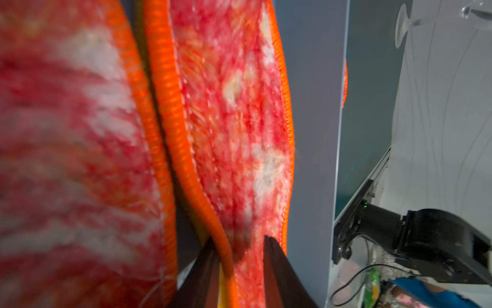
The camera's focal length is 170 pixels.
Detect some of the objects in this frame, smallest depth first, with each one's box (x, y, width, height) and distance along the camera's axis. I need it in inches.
clear suction cup: [395, 3, 16, 46], 12.6 in
green plastic packet: [363, 268, 18, 40], 24.9 in

